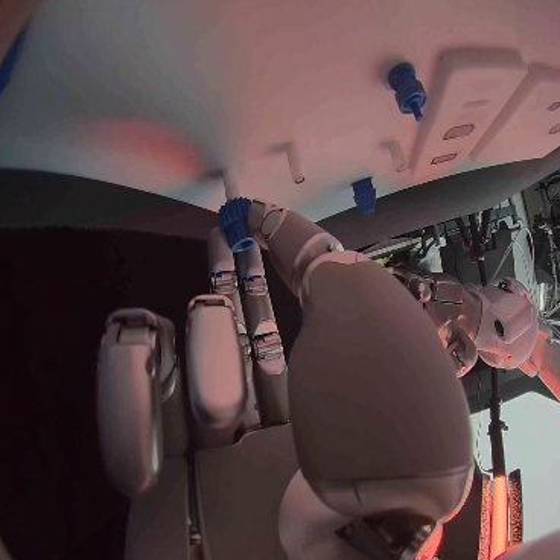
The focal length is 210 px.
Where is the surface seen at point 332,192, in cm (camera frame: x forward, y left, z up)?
(18.8, -5.0, 6.9)

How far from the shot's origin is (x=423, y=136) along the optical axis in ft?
0.35

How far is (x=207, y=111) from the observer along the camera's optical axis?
0.249 ft

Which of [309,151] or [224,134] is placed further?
[309,151]

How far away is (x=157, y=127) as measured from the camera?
0.07 m

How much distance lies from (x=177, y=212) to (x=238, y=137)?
80 mm

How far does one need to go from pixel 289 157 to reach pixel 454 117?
105mm

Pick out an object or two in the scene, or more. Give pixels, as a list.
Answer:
- blue peg [408,87]
- board [242,76]

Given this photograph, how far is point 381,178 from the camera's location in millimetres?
176

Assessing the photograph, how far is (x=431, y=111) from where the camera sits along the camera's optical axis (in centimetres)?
8.5

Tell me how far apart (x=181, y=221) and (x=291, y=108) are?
0.12 m

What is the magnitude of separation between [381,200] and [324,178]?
0.12 m

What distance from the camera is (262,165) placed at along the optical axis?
0.12 metres

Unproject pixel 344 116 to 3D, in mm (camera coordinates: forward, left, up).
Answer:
(97, -34, 73)

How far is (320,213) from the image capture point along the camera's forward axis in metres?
0.24

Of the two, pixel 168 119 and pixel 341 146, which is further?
pixel 341 146

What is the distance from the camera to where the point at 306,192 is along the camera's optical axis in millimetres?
178

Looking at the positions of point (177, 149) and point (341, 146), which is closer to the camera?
point (177, 149)
